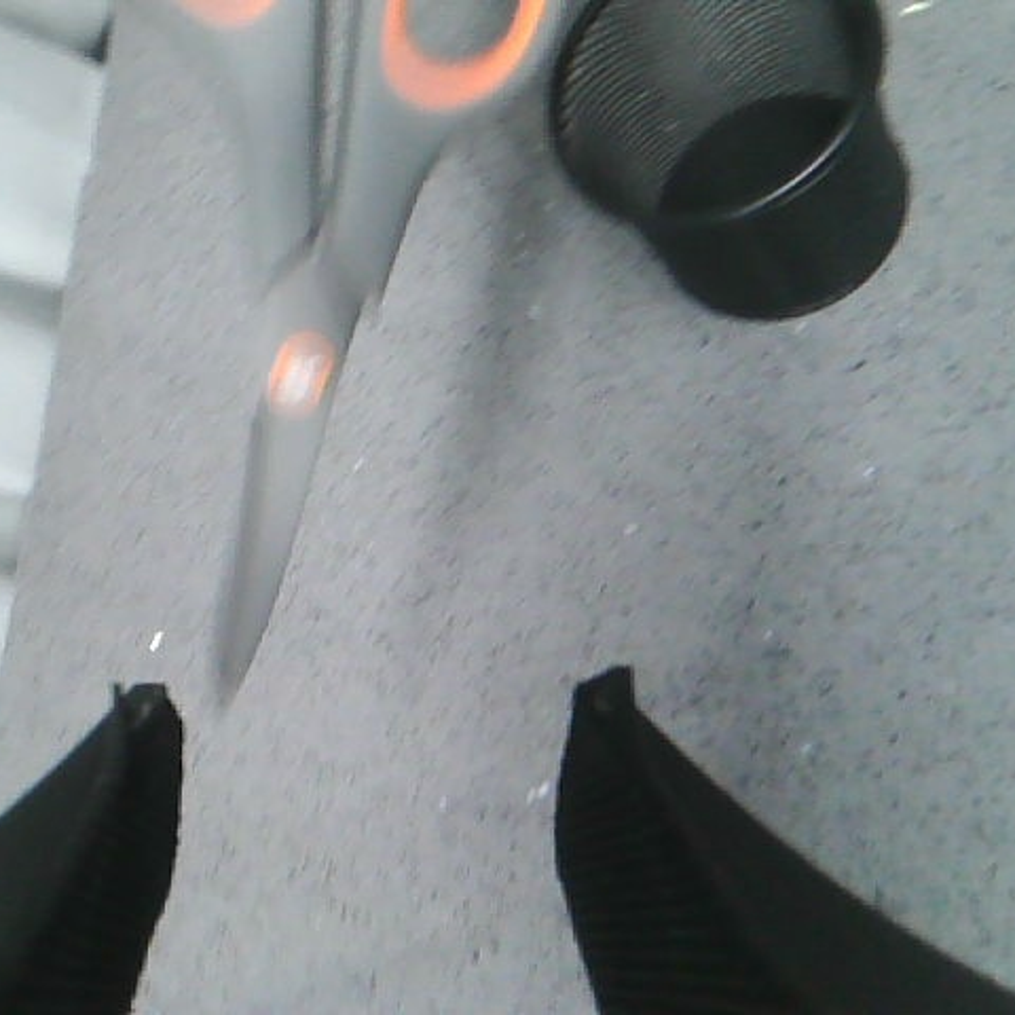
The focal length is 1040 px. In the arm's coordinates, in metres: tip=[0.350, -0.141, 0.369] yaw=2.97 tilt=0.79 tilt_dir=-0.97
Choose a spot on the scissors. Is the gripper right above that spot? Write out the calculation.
Scissors: pixel (326, 248)
Going straight down, the gripper lands at: (821, 711)
Offset right in the image ≈ -0.043 m
Offset up in the image ≈ 0.085 m
Image right, in the arm's axes = (cos(yaw), sin(yaw)) = (cos(2.97), sin(2.97)) = (-0.985, 0.171)
Image up, in the arm's axes = (-sin(yaw), cos(yaw)) = (-0.171, -0.985)
Move = offset right × image right + offset up × image up = -0.043 × (-0.985, 0.171) + 0.085 × (-0.171, -0.985) = (0.028, -0.091) m
Target = tip + move = (0.350, -0.141) + (0.028, -0.091) = (0.378, -0.232) m
Length of the move = √(0.028² + (-0.091)²) = 0.095 m
Lined up (within 0.02 m)? 0.095 ≥ 0.02, so no
